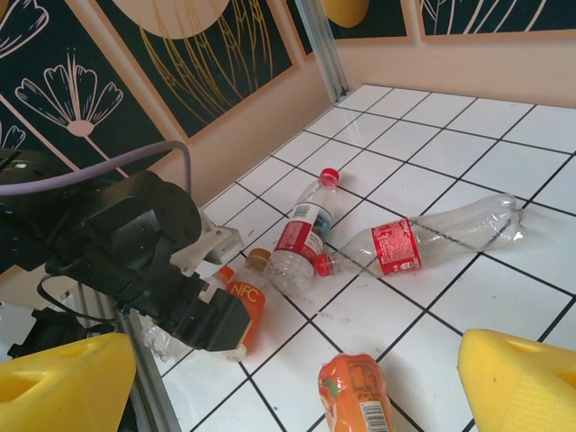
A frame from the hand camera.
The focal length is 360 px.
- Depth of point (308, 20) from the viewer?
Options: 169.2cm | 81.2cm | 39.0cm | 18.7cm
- 81.2cm
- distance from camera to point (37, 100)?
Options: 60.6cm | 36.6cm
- 60.6cm
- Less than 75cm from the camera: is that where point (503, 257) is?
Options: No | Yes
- Yes
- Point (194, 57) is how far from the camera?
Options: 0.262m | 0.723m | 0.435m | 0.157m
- 0.723m
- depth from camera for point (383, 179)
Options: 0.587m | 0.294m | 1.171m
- 0.587m
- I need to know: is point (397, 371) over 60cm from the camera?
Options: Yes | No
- No
